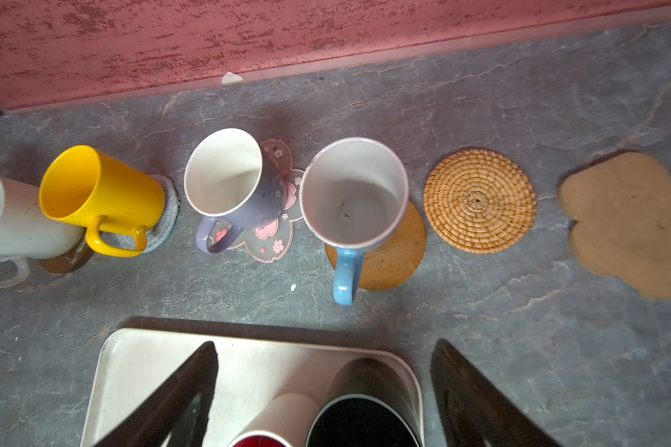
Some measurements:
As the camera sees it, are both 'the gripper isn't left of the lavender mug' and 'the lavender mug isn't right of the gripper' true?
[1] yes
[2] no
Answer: 1
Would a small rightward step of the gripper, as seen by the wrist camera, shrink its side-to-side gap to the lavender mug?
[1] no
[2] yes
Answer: 1
